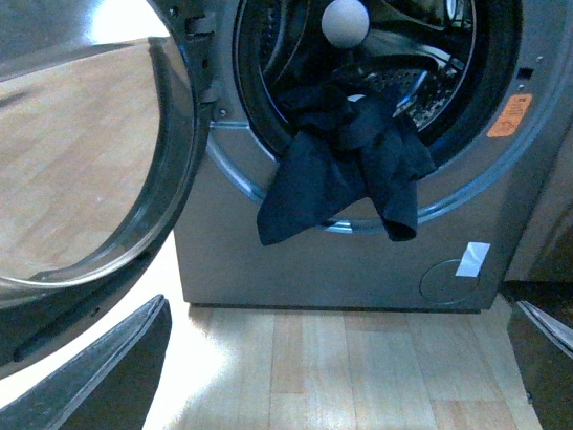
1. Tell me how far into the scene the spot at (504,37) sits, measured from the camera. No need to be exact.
58 cm.
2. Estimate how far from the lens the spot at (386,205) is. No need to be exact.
66 cm.
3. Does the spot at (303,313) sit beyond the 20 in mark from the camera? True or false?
True.
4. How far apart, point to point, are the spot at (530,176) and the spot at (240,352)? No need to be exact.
58 cm.
